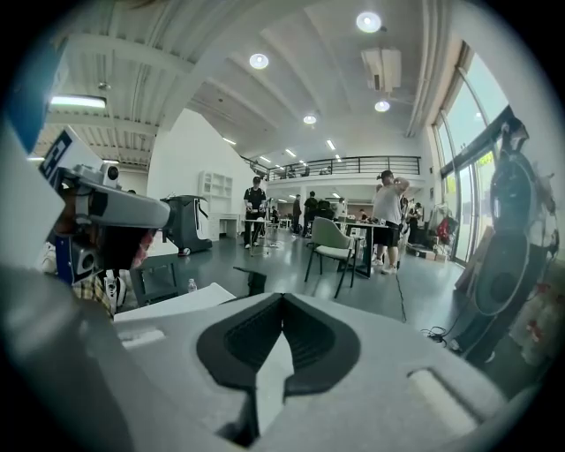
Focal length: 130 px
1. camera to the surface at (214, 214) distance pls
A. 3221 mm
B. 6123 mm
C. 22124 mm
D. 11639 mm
A.
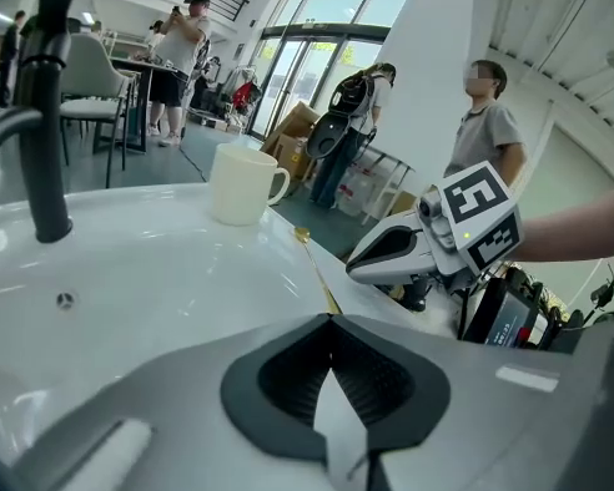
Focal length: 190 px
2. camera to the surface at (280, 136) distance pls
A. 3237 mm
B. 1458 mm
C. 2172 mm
C.
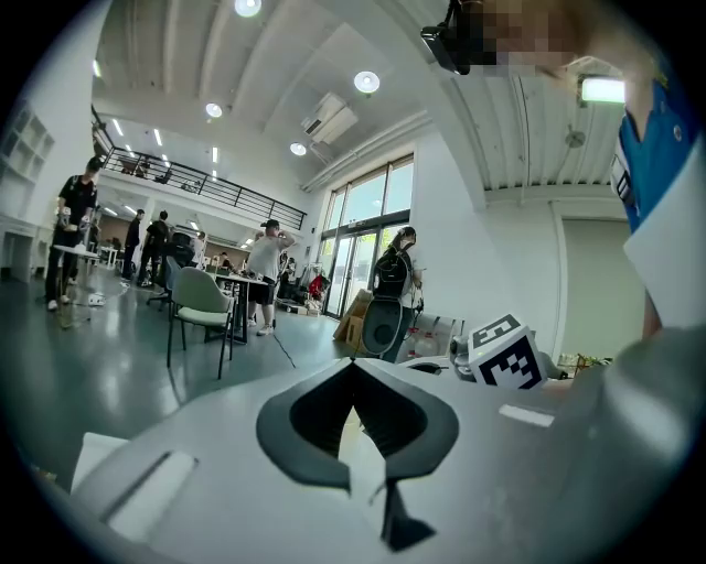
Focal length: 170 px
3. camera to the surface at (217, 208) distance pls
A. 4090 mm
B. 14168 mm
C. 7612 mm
A.
